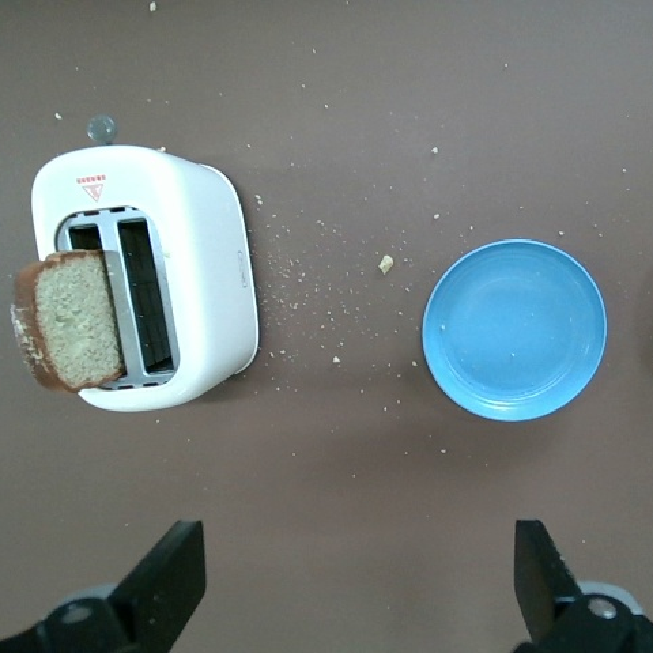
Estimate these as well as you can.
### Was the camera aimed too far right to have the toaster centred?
yes

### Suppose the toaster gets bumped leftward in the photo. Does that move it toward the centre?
no

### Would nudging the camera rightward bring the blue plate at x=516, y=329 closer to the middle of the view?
yes

